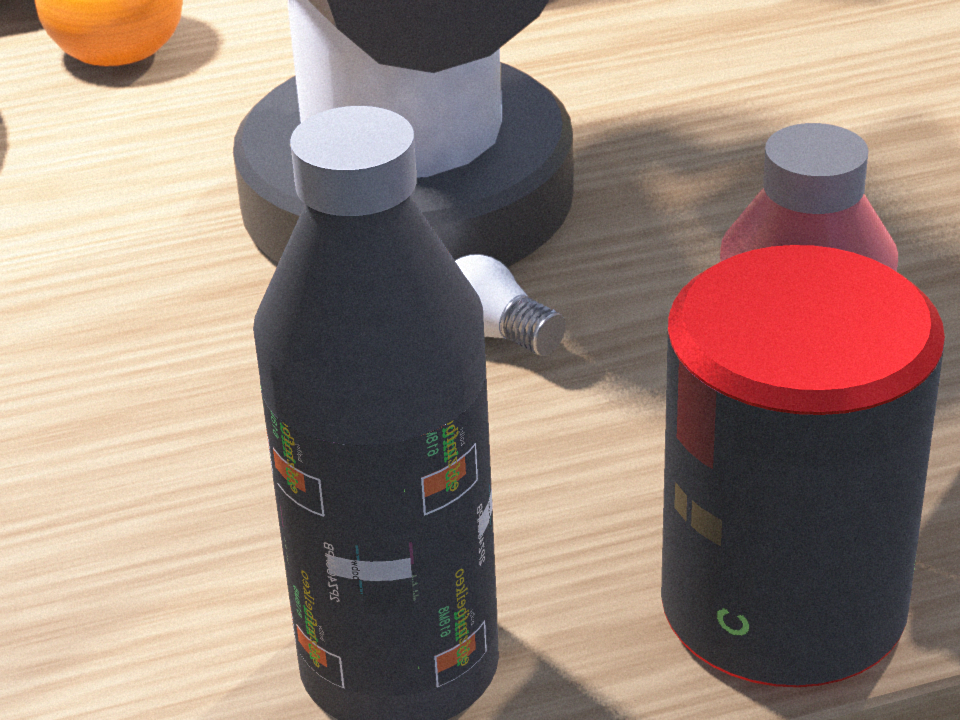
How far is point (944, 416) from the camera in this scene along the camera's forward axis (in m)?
0.663

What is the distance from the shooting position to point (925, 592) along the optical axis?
59.7 cm

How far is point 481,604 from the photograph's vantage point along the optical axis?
0.551 meters

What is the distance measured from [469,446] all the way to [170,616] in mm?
139

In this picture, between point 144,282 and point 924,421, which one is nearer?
point 924,421

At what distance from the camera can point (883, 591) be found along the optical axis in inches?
21.67

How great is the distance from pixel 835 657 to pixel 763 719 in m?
0.027

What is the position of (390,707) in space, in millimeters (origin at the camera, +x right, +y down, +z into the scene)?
(-25, 98, 555)

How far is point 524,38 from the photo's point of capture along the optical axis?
2.908 feet

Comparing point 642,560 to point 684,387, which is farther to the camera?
point 642,560

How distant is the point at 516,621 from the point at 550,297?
0.168 m

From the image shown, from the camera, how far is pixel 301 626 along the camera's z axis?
0.554 metres

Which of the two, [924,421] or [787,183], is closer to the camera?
[924,421]

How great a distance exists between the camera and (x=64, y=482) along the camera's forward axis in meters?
0.654

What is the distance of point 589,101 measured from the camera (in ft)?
2.754

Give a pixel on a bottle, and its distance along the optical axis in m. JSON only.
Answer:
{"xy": [378, 434], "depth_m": 0.494}

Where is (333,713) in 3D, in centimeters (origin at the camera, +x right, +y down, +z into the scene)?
(-4.2, 10.2, 56.5)

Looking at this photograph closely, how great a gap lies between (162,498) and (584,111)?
0.930ft
